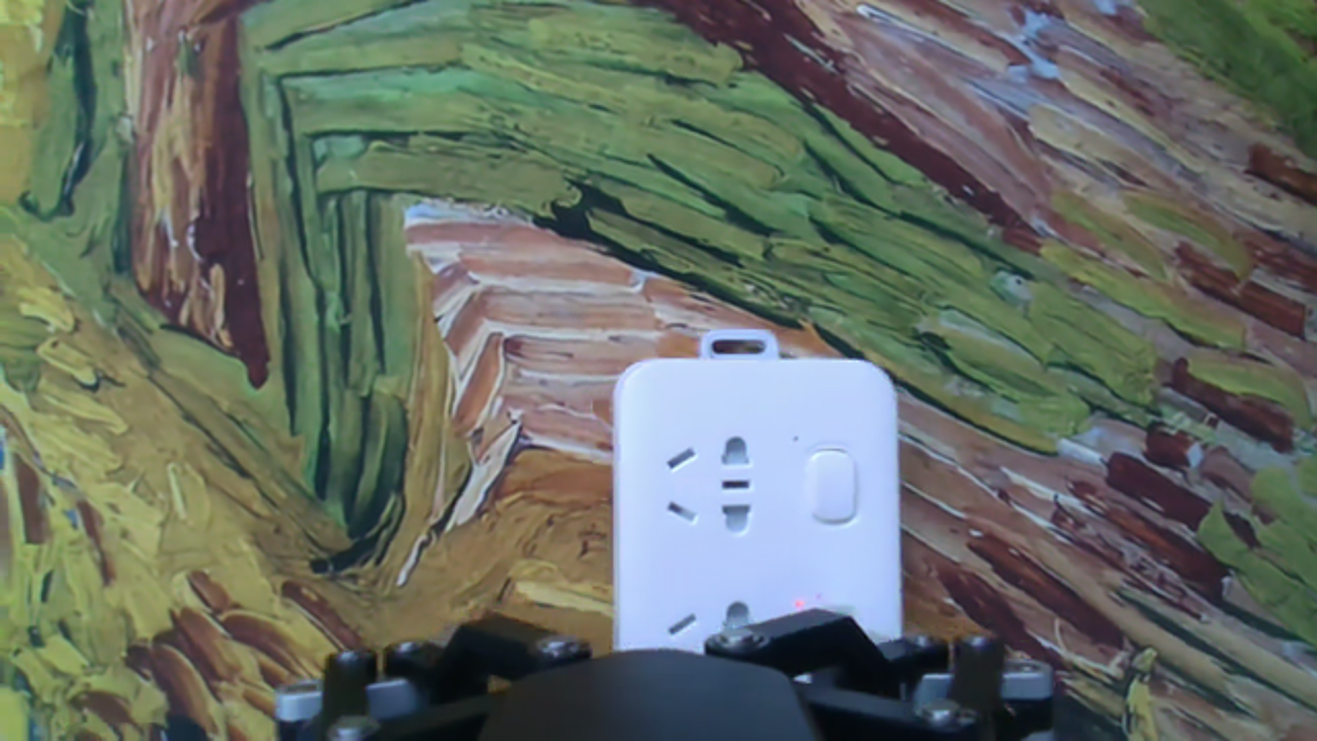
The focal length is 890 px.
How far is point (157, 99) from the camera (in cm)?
23.8
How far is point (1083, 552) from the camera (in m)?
0.269
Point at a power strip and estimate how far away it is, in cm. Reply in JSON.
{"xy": [756, 480], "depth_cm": 23.1}
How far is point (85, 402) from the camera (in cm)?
23.9
